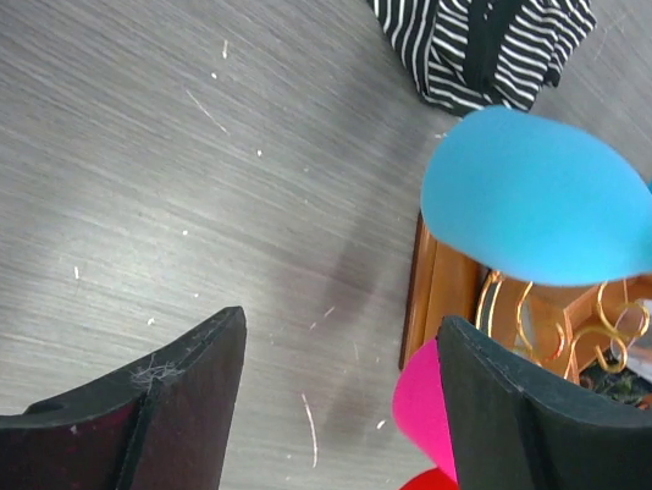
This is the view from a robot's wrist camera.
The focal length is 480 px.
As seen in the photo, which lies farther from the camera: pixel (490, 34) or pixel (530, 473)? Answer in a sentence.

Pixel (490, 34) is more distant.

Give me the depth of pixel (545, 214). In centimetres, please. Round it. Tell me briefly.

20cm or so.

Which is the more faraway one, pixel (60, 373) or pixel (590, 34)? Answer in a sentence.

Pixel (590, 34) is the farther one.

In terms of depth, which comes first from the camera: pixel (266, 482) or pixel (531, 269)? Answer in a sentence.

It's pixel (531, 269).

